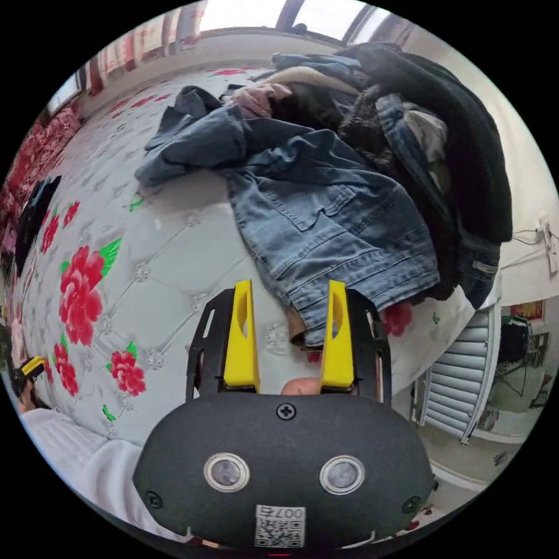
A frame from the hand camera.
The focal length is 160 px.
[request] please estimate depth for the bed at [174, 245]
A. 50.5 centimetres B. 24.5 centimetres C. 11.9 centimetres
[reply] B
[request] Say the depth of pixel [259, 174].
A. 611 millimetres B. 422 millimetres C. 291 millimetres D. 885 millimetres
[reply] C
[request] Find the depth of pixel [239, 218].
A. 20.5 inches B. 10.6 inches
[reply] B
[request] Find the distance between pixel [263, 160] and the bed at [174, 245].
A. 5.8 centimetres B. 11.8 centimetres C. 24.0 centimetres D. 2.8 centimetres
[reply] C
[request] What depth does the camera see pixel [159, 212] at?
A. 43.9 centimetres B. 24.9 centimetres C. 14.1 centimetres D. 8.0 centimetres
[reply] B
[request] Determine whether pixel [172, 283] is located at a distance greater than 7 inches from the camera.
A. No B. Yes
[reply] B
